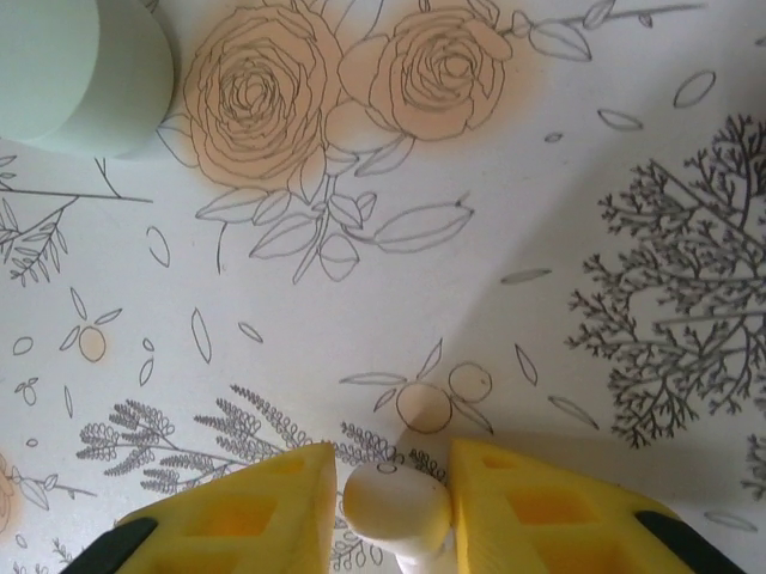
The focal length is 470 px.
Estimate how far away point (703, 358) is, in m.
0.080
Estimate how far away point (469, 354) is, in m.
0.092
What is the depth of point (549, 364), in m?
0.088
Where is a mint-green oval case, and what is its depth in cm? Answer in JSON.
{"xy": [72, 66], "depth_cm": 8.8}
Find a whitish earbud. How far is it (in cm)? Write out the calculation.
Position in the image: (395, 506)
Edge pixels: (345, 518), (451, 518)
Size in the image = 451 - 345 = 106 px
True size: about 2.0 cm
Distance = focal length * true size / size in the image = 470 * 2.0 / 106 = 8.9 cm
